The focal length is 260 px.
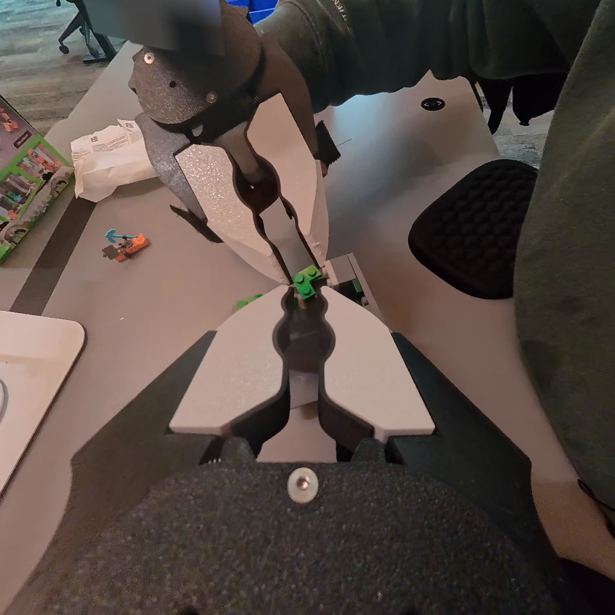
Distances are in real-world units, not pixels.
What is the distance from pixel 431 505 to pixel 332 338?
0.178 ft

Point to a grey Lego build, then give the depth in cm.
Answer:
[348, 271], 13.7 cm

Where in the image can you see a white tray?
[33,366]

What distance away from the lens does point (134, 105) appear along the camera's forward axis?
51.6 centimetres

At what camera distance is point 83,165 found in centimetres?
39.6

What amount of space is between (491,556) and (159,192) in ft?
1.54

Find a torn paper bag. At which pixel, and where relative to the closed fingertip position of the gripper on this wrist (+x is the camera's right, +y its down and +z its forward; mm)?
(106, 159), offset (-292, -206, 233)

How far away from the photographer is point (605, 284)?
6.30 inches

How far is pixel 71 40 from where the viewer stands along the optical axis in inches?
102.35

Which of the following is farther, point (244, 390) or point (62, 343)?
point (62, 343)

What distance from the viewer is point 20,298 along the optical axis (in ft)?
1.05

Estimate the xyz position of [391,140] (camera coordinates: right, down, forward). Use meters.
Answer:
(0.122, -0.241, 0.373)

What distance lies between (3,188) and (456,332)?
1.914 ft

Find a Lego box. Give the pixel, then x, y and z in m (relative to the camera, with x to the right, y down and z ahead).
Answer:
(26, 186), at (-0.396, -0.170, 0.364)

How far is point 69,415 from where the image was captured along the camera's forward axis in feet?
0.82

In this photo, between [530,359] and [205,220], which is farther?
[530,359]

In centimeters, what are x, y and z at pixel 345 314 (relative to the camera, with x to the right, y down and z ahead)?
(1.6, 0.3, 10.5)

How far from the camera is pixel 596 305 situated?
0.539 feet

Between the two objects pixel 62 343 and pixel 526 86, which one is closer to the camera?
pixel 62 343

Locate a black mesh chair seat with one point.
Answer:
(472, 229)

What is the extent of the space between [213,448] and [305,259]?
25.6 cm

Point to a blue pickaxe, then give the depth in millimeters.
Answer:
(111,236), 317 millimeters

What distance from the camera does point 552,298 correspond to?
0.611ft
